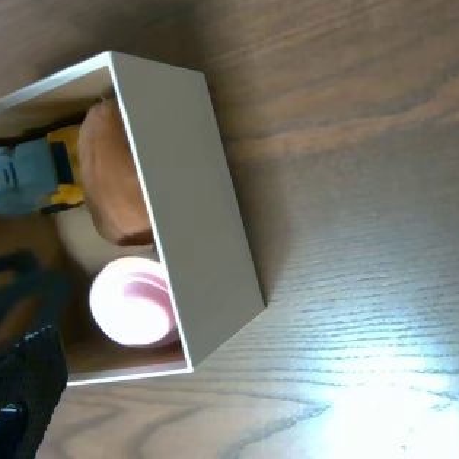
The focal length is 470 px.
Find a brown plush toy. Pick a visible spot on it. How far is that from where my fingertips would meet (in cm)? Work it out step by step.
Where the fingertips would meet: pixel (281, 368), depth ≈ 9.5 cm
Brown plush toy: pixel (114, 194), depth ≈ 30.3 cm
Ahead = object depth - fingertip depth = 30.3 - 9.5 = 20.8 cm
Right of the fingertips ≈ -10.8 cm
Down from the fingertips ≈ -3.5 cm
Straight-line distance = √(ahead² + right² + down²) = √(20.8² + (-10.8)² + (-3.5)²) = 23.7 cm
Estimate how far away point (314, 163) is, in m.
0.335
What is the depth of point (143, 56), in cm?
37.8
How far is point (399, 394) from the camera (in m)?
0.329
